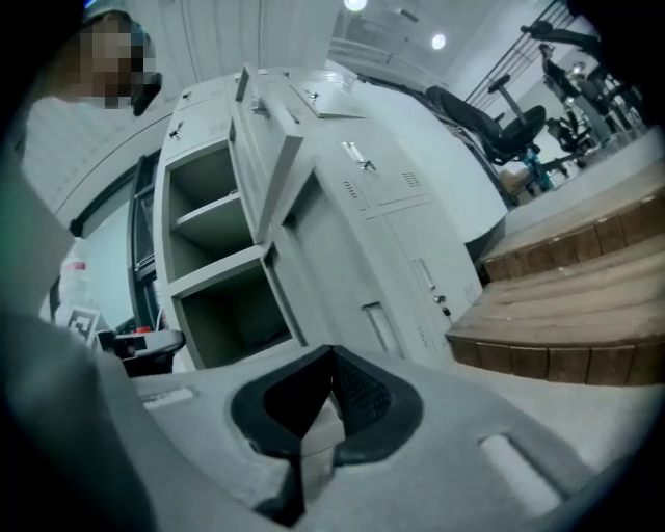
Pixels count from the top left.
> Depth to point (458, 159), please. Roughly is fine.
It's roughly 0.54 meters from the lens.
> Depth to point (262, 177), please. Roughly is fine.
It's roughly 0.24 meters from the lens.
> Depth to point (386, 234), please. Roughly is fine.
It's roughly 0.41 meters from the lens.
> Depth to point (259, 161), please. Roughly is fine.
It's roughly 0.24 meters from the lens.
